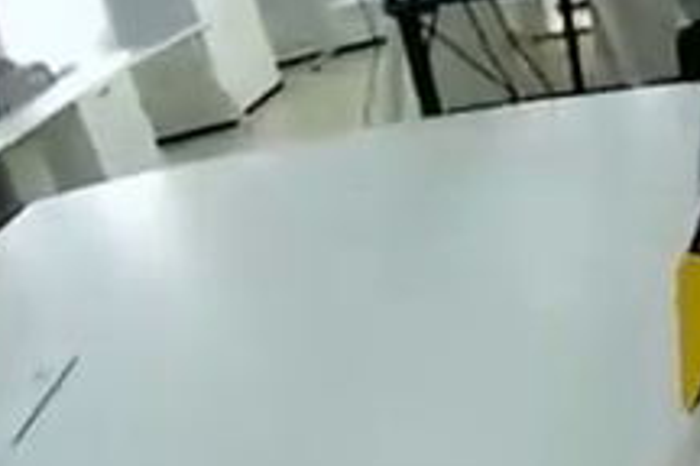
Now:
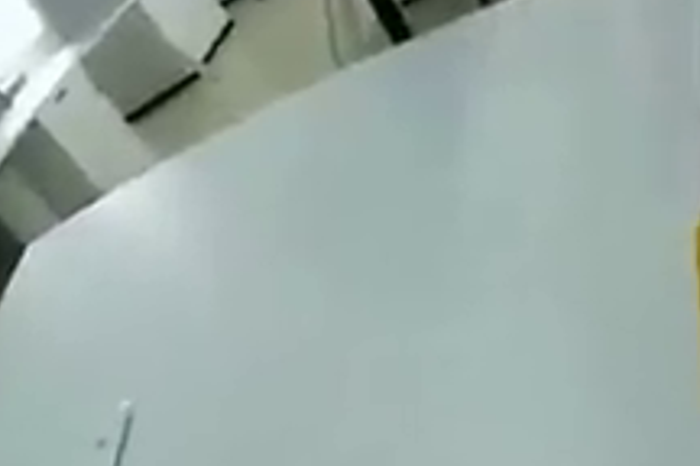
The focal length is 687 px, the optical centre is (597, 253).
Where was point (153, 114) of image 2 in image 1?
[185, 143]
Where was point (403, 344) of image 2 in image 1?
[349, 358]
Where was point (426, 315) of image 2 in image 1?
[378, 338]
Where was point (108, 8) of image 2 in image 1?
[172, 28]
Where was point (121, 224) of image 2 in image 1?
[125, 206]
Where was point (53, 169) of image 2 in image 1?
[75, 153]
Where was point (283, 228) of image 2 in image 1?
[273, 242]
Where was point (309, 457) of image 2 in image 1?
[228, 433]
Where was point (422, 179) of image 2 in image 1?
[413, 230]
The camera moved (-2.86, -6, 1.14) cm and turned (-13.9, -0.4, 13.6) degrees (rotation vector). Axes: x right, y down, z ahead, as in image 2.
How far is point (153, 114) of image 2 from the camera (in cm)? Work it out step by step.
Match in image 1: (185, 143)
Lens distortion: too large to triangulate
Estimated depth ≈ 363.7 cm
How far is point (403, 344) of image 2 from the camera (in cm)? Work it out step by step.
Match in image 1: (349, 358)
Lens distortion: too large to triangulate
Estimated depth ≈ 44.5 cm
